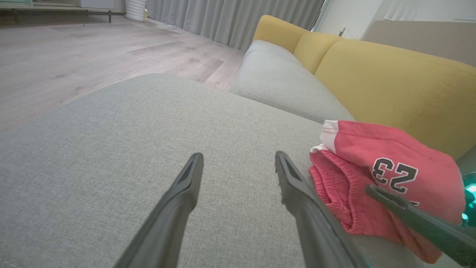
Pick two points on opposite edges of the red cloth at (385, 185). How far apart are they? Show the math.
Real size ≈ 12.7 cm
Edges: (367, 234), (406, 133)
Size in pixels = sqrt((406 - 367)^2 + (234 - 133)^2) = 108 px
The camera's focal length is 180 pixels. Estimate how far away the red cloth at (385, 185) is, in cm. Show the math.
Distance from the camera = focal length * real size / size in pixels = 180 * 12.7 / 108 = 21.2 cm
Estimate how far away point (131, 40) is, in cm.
183.9
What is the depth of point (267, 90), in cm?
67.8
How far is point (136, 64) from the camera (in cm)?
137.7
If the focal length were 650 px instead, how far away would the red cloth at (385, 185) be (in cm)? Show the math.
Distance from the camera = focal length * real size / size in pixels = 650 * 12.7 / 108 = 76.4 cm
